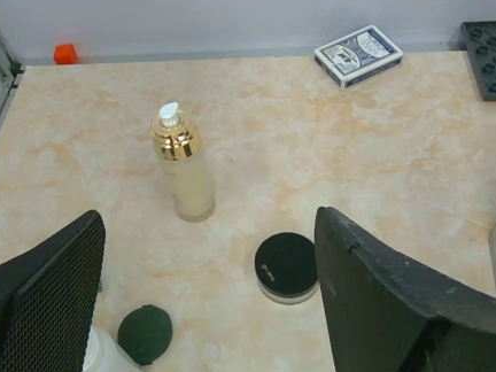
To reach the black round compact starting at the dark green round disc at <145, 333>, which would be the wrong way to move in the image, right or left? left
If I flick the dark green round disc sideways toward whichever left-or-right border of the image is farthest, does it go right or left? right
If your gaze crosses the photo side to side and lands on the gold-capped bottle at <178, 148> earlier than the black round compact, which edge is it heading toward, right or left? right
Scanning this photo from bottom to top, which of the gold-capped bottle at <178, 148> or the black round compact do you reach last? the gold-capped bottle
